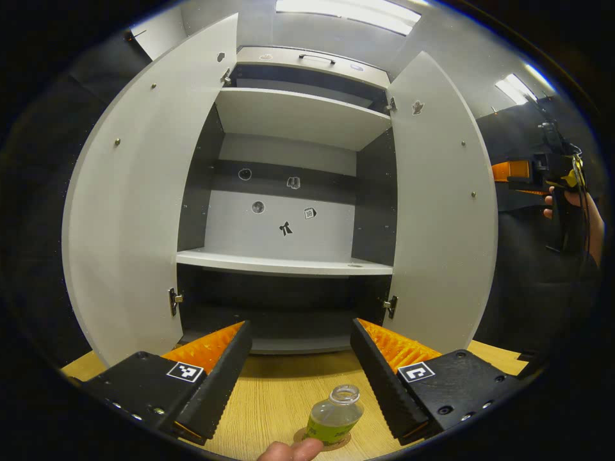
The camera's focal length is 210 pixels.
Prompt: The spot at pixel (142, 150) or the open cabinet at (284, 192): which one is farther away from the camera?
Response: The open cabinet at (284, 192)

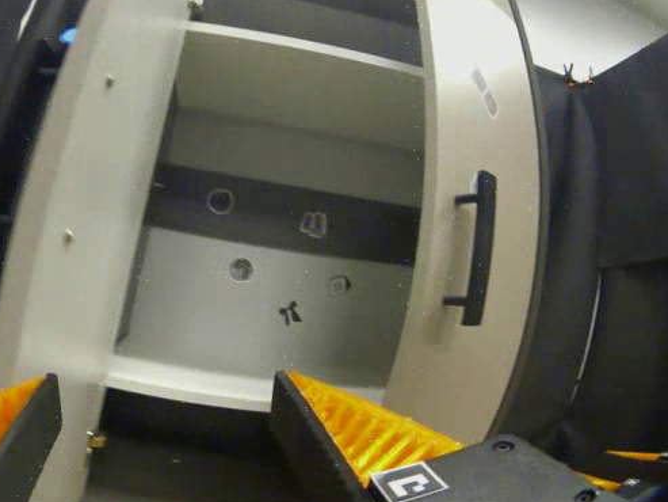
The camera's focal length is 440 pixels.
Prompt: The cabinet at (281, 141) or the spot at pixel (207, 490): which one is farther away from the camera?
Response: The cabinet at (281, 141)

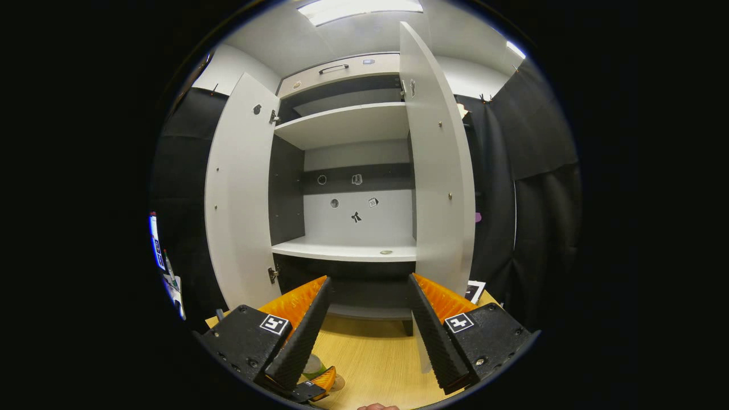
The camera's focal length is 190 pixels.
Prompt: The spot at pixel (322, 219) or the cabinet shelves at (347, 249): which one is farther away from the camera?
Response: The spot at pixel (322, 219)

